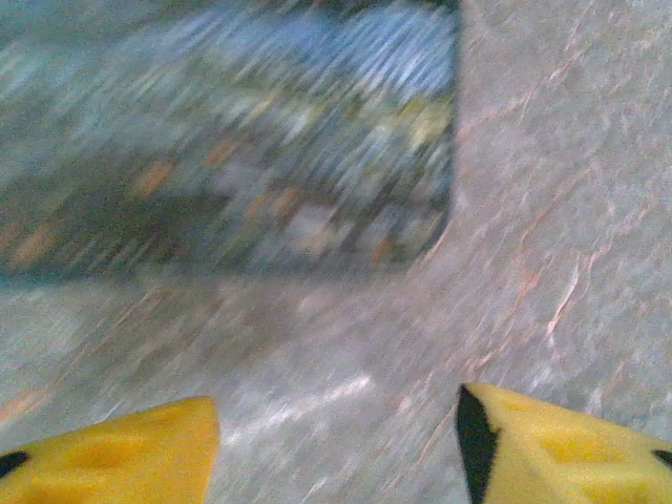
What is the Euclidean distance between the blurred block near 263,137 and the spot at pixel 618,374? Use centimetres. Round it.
About 21 cm.
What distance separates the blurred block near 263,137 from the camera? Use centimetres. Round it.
About 14 cm.
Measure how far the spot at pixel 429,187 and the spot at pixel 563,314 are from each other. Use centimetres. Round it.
About 9 cm.
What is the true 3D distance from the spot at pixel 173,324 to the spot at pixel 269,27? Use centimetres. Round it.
About 10 cm.
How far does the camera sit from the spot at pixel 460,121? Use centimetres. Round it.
About 17 cm.
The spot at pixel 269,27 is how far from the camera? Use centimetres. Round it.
About 14 cm.
